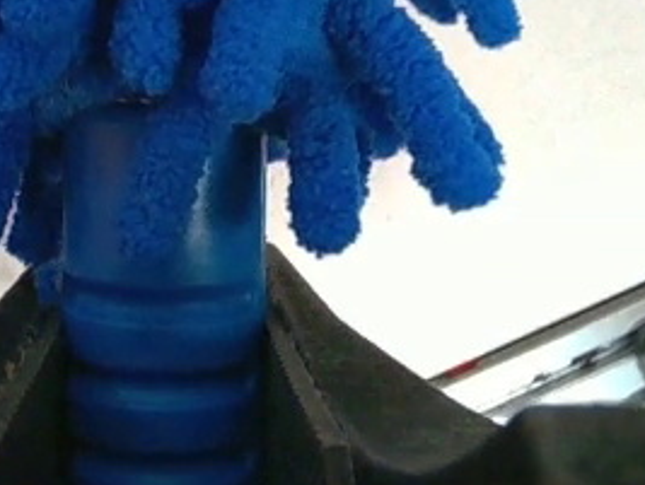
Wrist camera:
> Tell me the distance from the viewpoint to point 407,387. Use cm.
9.3 cm
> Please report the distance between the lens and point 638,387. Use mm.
411 mm
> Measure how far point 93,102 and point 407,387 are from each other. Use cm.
4.9 cm
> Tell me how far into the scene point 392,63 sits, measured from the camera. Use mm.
105 mm
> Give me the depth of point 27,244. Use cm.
12.4 cm
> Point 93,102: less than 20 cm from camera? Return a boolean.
true
